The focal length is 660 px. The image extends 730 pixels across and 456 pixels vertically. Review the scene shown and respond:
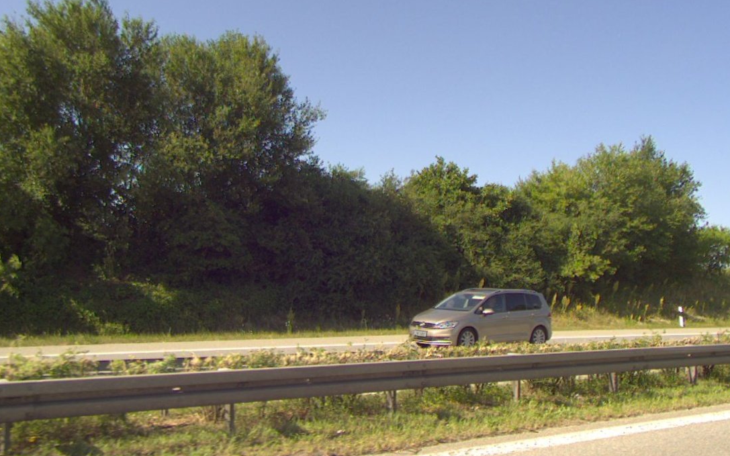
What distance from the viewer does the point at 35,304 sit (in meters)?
19.6

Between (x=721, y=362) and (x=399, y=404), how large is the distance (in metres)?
7.39

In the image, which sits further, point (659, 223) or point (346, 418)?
point (659, 223)

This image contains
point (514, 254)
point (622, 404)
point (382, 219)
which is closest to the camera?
point (622, 404)

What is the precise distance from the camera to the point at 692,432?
6.86 metres

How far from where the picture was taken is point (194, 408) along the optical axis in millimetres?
6501

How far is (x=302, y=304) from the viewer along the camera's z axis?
25.8m

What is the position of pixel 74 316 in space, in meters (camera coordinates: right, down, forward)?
(-9.23, 2.67, 20.02)

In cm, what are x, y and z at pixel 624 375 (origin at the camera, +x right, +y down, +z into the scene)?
(391, 217, 1042)

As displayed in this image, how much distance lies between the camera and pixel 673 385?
9768mm

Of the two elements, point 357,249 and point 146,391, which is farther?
point 357,249

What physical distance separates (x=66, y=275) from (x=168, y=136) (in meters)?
5.75

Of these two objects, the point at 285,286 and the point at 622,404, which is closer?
the point at 622,404

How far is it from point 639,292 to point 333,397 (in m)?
38.0

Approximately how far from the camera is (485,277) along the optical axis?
3288cm

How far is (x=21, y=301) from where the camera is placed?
63.5ft

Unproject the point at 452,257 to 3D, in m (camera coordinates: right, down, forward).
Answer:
(4.18, 1.42, 32.76)

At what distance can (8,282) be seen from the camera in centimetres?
1856

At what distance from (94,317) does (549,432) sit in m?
17.3

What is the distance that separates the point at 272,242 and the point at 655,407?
59.7 feet

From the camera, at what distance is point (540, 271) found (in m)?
35.9

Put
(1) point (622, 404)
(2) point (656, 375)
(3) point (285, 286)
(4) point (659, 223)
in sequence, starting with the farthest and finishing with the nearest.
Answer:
(4) point (659, 223) > (3) point (285, 286) > (2) point (656, 375) > (1) point (622, 404)

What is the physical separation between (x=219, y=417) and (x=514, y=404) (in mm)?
3529
